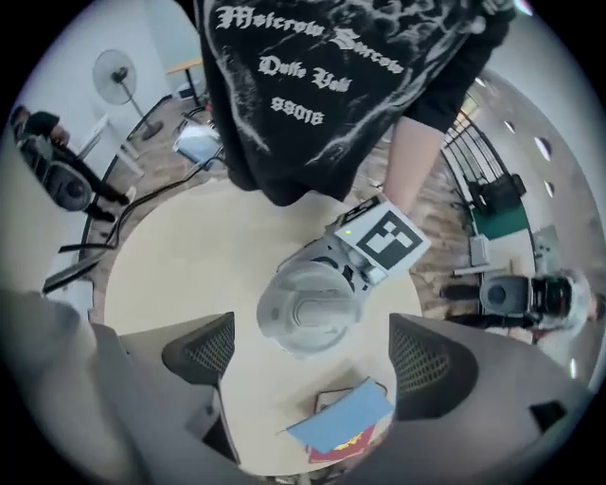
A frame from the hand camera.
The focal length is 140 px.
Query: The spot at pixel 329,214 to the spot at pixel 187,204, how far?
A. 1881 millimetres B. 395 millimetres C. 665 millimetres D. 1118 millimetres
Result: B.
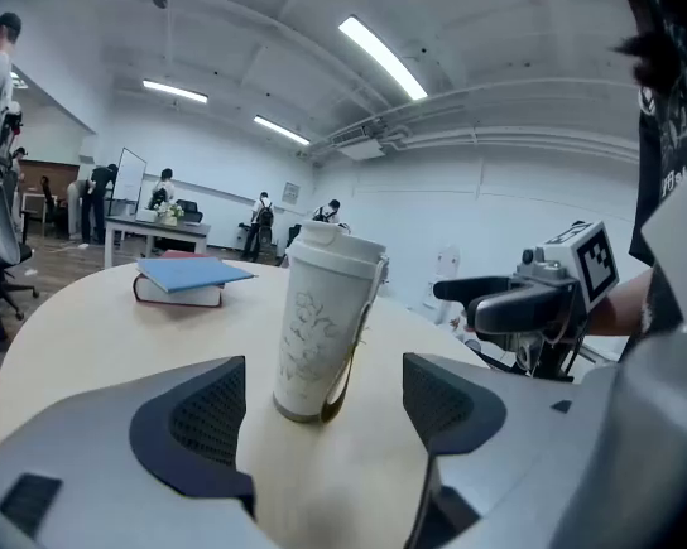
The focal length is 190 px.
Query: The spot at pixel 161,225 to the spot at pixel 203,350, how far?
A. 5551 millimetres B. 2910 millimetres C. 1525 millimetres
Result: C.
